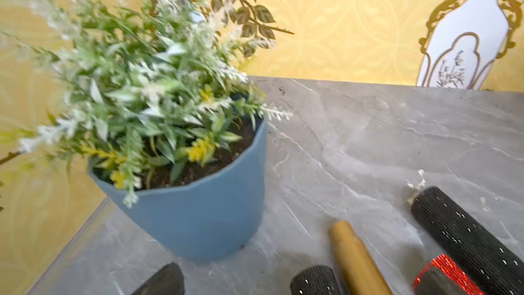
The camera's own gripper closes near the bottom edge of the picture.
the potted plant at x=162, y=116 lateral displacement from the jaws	3 in left.
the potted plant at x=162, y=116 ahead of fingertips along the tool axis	3 in.
